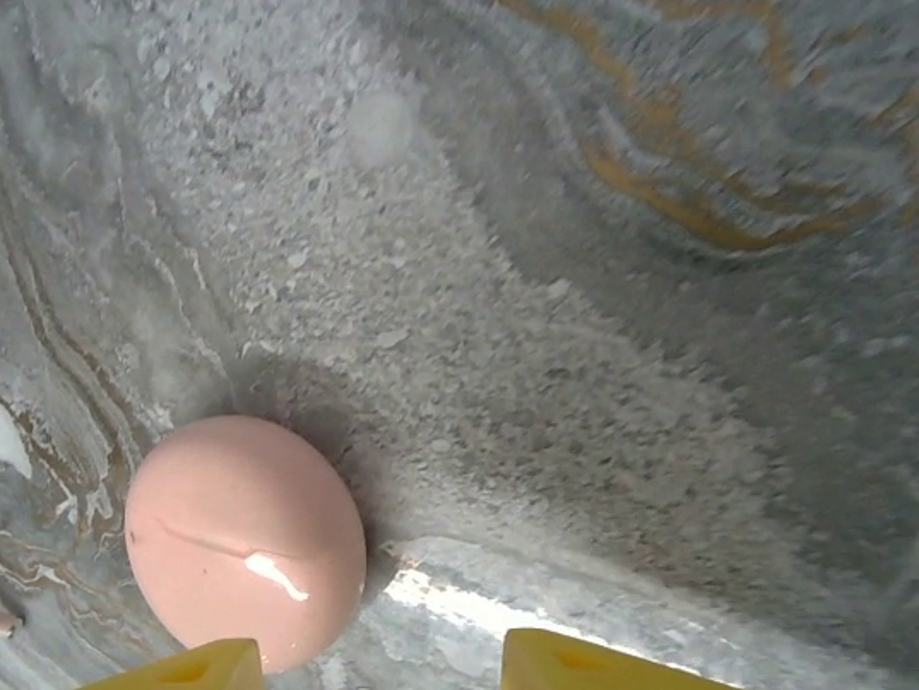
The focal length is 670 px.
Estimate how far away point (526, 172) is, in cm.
10.1
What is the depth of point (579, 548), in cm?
11.0
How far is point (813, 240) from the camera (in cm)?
8.7
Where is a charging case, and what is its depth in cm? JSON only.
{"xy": [245, 540], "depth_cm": 11.3}
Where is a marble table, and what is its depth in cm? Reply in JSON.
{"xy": [646, 255], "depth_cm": 9.6}
